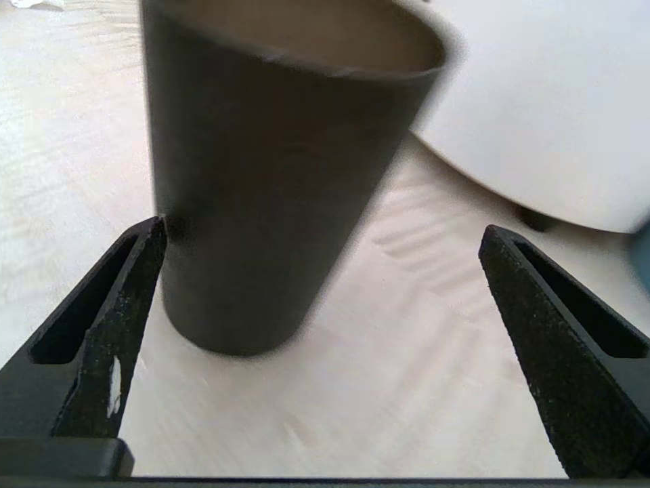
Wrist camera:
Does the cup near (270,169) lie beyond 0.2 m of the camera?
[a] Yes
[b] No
b

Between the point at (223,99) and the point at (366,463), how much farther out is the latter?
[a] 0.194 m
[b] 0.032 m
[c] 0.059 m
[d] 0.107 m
c

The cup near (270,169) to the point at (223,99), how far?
0.019 m.

